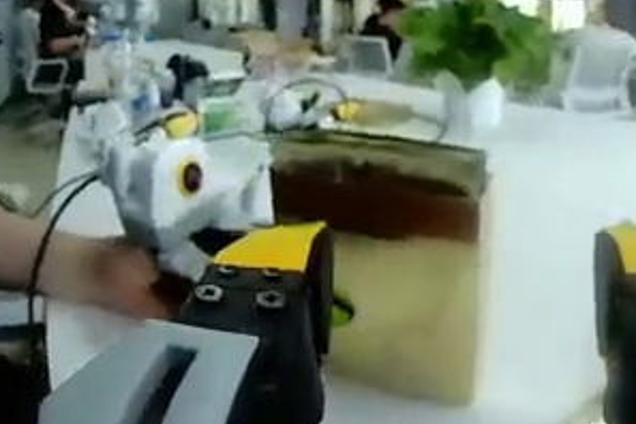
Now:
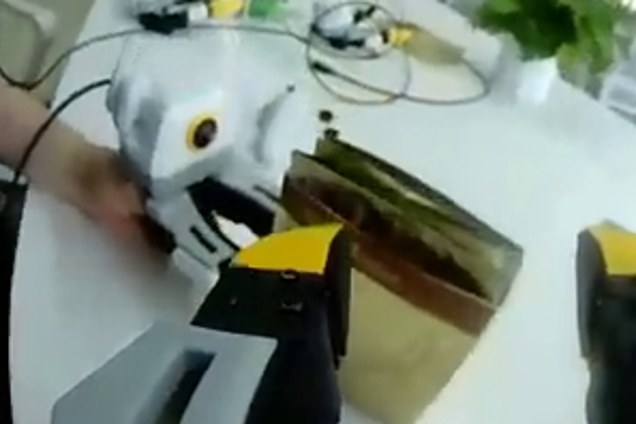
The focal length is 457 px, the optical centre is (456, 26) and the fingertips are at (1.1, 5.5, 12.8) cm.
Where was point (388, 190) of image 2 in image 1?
[357, 144]
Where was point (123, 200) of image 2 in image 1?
[136, 267]
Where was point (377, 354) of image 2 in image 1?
[397, 321]
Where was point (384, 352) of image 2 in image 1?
[402, 319]
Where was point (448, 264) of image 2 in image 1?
[428, 182]
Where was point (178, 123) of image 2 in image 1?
[167, 169]
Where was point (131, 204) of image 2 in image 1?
[145, 270]
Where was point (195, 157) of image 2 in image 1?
[190, 203]
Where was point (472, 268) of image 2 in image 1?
[458, 175]
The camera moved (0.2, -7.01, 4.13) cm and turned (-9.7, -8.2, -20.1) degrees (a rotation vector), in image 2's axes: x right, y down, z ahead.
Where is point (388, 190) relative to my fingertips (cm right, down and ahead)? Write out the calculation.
In image 1: (357, 144)
Lens distortion: small
With the camera's turn undone = (357, 144) rotated by (9.7, 8.2, 20.1) degrees = (405, 36)
Disparity in y = 36 - 190 = -154 px
Pixels from centre = 36 - 26 = 10 px
Depth = (focal length × move down - pixels from centre × move ahead) / disparity = (457 × (-7.01) - 10 × 4.13) / (-154) = (-3203.57 - 41.3) / (-154) = -3244.87 / (-154) = 21.1 cm
Right of the camera ≈ -3.3 cm
Down from the camera ≈ 8.0 cm
From the fingertips = (right, down, depth) - fingertips = (-3.3, 8.0, 21.1) - (1.1, 5.5, 12.8) = (-4.4, 2.5, 8.3) cm
Is that point where the fingertips would close? no
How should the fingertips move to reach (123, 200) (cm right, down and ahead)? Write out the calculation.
In image 1: (136, 267)
Lens distortion: too large to triangulate
Depth by eye ≈ 23.0 cm
Right of the camera ≈ -22.6 cm
Down from the camera ≈ 11.8 cm
From the fingertips = (right, down, depth) - fingertips = (-22.6, 11.8, 23.0) - (1.1, 5.5, 12.8) = (-23.7, 6.3, 10.2) cm
Is that point where the fingertips would close? no
